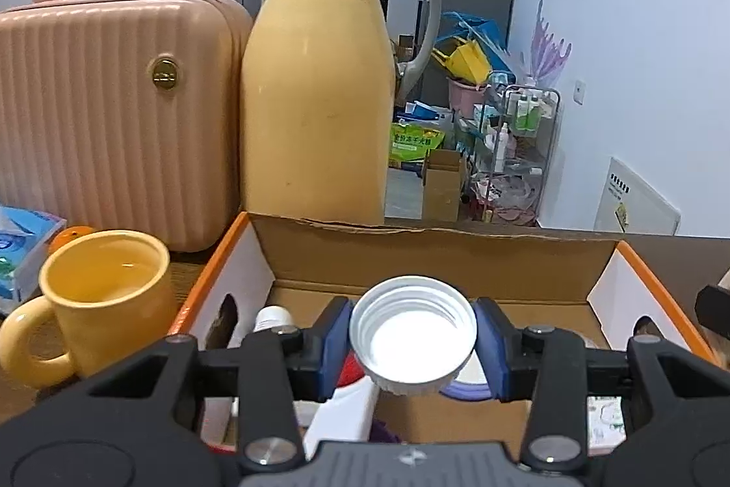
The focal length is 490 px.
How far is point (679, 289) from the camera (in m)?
0.465
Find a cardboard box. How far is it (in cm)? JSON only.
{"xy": [552, 279], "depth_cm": 41.2}
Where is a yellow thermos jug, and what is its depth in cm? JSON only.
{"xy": [317, 85], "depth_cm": 36.8}
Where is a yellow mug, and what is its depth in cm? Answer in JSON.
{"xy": [122, 314], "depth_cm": 24.5}
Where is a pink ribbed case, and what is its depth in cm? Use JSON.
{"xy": [75, 133], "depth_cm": 35.0}
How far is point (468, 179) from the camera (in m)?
2.327
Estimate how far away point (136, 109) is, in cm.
35.1
